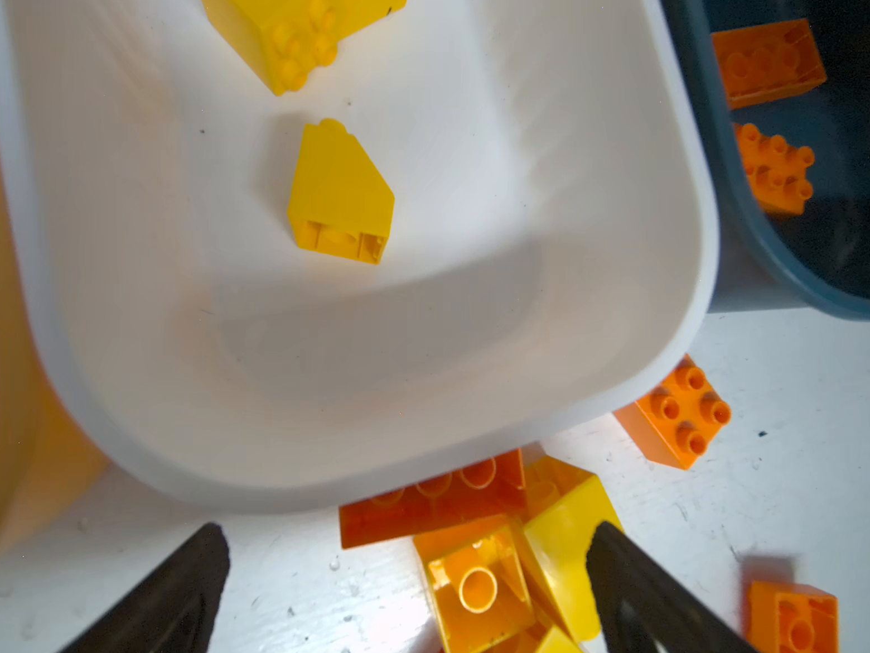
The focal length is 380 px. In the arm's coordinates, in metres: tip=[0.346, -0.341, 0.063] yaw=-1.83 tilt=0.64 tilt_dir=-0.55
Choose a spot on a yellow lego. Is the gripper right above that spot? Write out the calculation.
Yellow lego: pixel (342, 201)
Going straight down, the gripper lands at: (387, 504)
Gap right in the image ≈ -0.017 m
Gap up in the image ≈ 0.090 m
Image right, in the arm's axes = (cos(yaw), sin(yaw)) = (cos(-1.83), sin(-1.83)) = (-0.256, -0.967)
Image up, in the arm's axes = (-sin(yaw), cos(yaw)) = (0.967, -0.256)
Move = gap right * image right + gap up * image up = -0.017 * (-0.256, -0.967) + 0.090 * (0.967, -0.256) = (0.091, -0.007) m
Goal = tip + move = (0.346, -0.341) + (0.091, -0.007) = (0.437, -0.348) m
Distance to move = sqrt(0.091^2 + (-0.007)^2) = 0.091 m
Lined up (within 0.02 m)? 0.091 >= 0.02, so no
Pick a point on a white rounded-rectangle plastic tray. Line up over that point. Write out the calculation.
White rounded-rectangle plastic tray: pixel (279, 378)
Going straight down, the gripper lands at: (387, 504)
Gap right in the image ≈ -0.037 m
Gap up in the image ≈ 0.039 m
Image right, in the arm's axes = (cos(yaw), sin(yaw)) = (cos(-1.83), sin(-1.83)) = (-0.256, -0.967)
Image up, in the arm's axes = (-sin(yaw), cos(yaw)) = (0.967, -0.256)
Move = gap right * image right + gap up * image up = -0.037 * (-0.256, -0.967) + 0.039 * (0.967, -0.256) = (0.047, 0.026) m
Goal = tip + move = (0.346, -0.341) + (0.047, 0.026) = (0.393, -0.315) m
Distance to move = sqrt(0.047^2 + 0.026^2) = 0.054 m
Lined up before the move (within 0.02 m)? 0.054 >= 0.02, so no
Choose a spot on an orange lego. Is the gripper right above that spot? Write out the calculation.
Orange lego: pixel (672, 422)
Going straight down, the gripper lands at: (387, 504)
Gap right in the image ≈ 0.111 m
Gap up in the image ≈ 0.022 m
Image right, in the arm's axes = (cos(yaw), sin(yaw)) = (cos(-1.83), sin(-1.83)) = (-0.256, -0.967)
Image up, in the arm's axes = (-sin(yaw), cos(yaw)) = (0.967, -0.256)
Move = gap right * image right + gap up * image up = 0.111 * (-0.256, -0.967) + 0.022 * (0.967, -0.256) = (-0.007, -0.113) m
Goal = tip + move = (0.346, -0.341) + (-0.007, -0.113) = (0.339, -0.454) m
Distance to move = sqrt((-0.007)^2 + (-0.113)^2) = 0.113 m
Lined up (within 0.02 m)? 0.113 >= 0.02, so no
